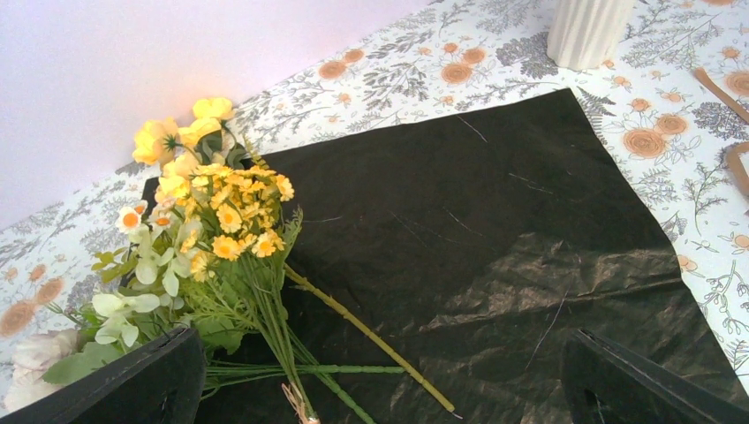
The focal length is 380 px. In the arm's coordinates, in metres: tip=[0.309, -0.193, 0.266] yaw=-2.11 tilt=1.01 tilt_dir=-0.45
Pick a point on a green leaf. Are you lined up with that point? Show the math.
Green leaf: at (73, 367)
Spot straight below the gripper: (433, 421)
Offset right in the picture ≈ -0.238 m
Offset up in the picture ≈ 0.029 m
Picture right, in the arm's axes = (cos(yaw), sin(yaw)) = (cos(-2.11), sin(-2.11)) = (-0.513, -0.858)
Picture up, in the arm's axes = (-sin(yaw), cos(yaw)) = (0.858, -0.513)
Move = offset right × picture right + offset up × picture up = -0.238 × (-0.513, -0.858) + 0.029 × (0.858, -0.513) = (0.147, 0.189) m
New position = tip + move = (0.309, -0.193) + (0.147, 0.189) = (0.456, -0.004) m
Distance to move = √(0.147² + 0.189²) = 0.239 m
Lined up (within 0.02 m)? 0.239 ≥ 0.02, so no
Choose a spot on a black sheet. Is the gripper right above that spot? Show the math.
Black sheet: at (480, 224)
Spot straight below the gripper: (433, 421)
Offset right in the picture ≈ 0.061 m
Offset up in the picture ≈ 0.176 m
Picture right, in the arm's axes = (cos(yaw), sin(yaw)) = (cos(-2.11), sin(-2.11)) = (-0.513, -0.858)
Picture up, in the arm's axes = (-sin(yaw), cos(yaw)) = (0.858, -0.513)
Move = offset right × picture right + offset up × picture up = 0.061 × (-0.513, -0.858) + 0.176 × (0.858, -0.513) = (0.120, -0.143) m
New position = tip + move = (0.309, -0.193) + (0.120, -0.143) = (0.429, -0.336) m
Distance to move = √(0.120² + (-0.143)²) = 0.187 m
Lined up (within 0.02 m)? 0.187 ≥ 0.02, so no
